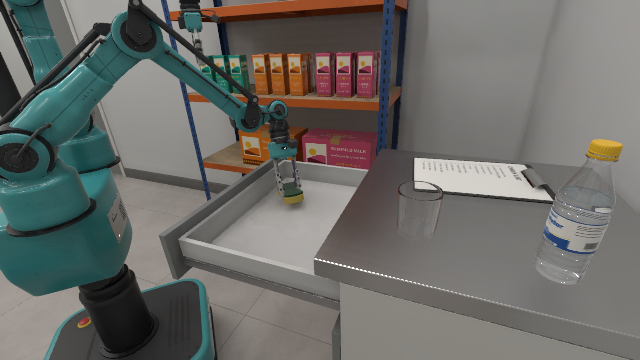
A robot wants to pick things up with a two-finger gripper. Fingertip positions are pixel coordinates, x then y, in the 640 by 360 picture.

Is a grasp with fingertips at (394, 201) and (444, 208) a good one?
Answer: Yes

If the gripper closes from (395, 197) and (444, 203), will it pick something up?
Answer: Yes

